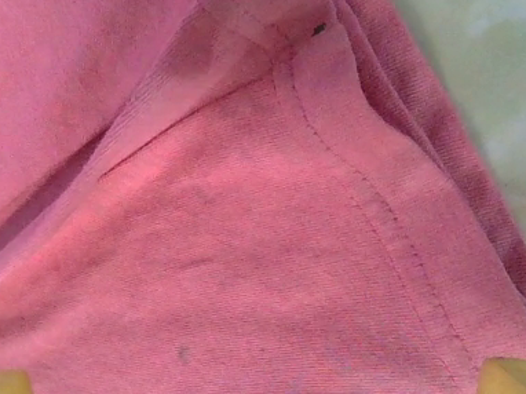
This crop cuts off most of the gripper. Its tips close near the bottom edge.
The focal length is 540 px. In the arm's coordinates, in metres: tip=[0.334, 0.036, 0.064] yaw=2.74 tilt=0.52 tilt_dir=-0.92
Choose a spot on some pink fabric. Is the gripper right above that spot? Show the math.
Pink fabric: at (138, 152)
Going straight down, the gripper lands at: (340, 288)
Gap right in the image ≈ -0.057 m
Gap up in the image ≈ 0.034 m
Image right, in the arm's axes = (cos(yaw), sin(yaw)) = (cos(2.74), sin(2.74)) = (-0.920, 0.391)
Image up, in the arm's axes = (-sin(yaw), cos(yaw)) = (-0.391, -0.920)
Move = gap right · image right + gap up · image up = -0.057 · (-0.920, 0.391) + 0.034 · (-0.391, -0.920) = (0.039, -0.054) m
Target = tip + move = (0.334, 0.036) + (0.039, -0.054) = (0.373, -0.018) m
Distance to move = √(0.039² + (-0.054)²) = 0.067 m
Lined up (within 0.02 m)? 0.067 ≥ 0.02, so no
